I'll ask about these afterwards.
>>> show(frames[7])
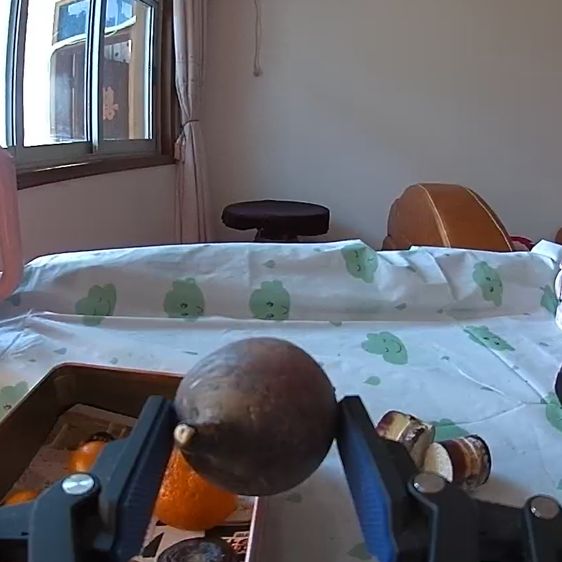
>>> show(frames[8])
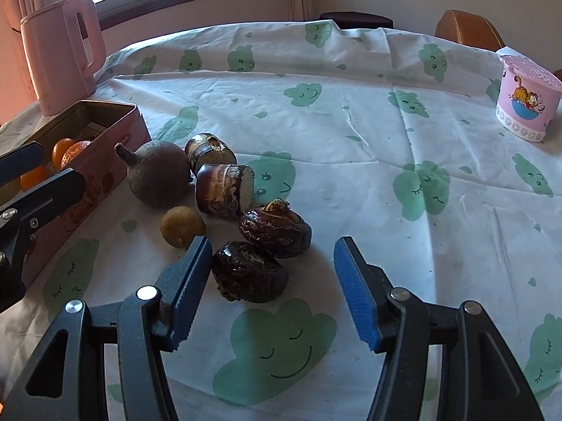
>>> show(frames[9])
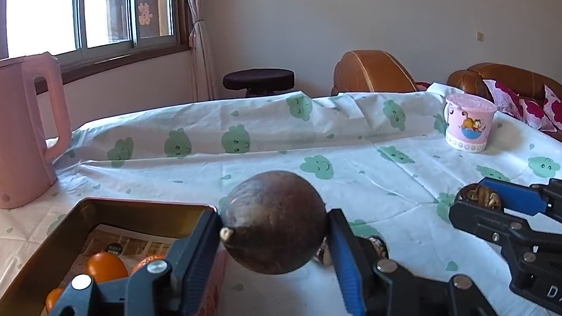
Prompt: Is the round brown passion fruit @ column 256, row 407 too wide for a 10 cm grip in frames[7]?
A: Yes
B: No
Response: B

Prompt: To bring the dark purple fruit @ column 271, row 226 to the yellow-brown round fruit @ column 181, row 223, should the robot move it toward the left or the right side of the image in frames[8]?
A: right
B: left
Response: B

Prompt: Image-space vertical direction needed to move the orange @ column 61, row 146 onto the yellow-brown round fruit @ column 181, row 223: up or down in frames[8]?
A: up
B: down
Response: B

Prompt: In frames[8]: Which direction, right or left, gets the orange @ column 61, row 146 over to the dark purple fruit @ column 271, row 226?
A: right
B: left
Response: A

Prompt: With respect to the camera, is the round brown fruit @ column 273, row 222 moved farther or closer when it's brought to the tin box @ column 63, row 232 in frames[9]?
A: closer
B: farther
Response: B

